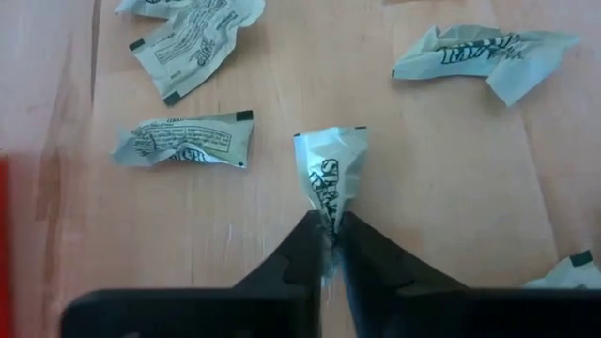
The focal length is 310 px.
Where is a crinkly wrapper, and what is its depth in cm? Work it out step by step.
Position in the image: (329, 174)
Edges: (331, 128), (331, 246)
Apparent size = 246 - 128 = 118 px
True size ≈ 4.1 cm
Distance = focal length · true size / apparent size = 310 · 4.1 / 118 = 10.8 cm
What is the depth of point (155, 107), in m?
0.13
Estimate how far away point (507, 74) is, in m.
0.10
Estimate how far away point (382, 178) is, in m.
0.11
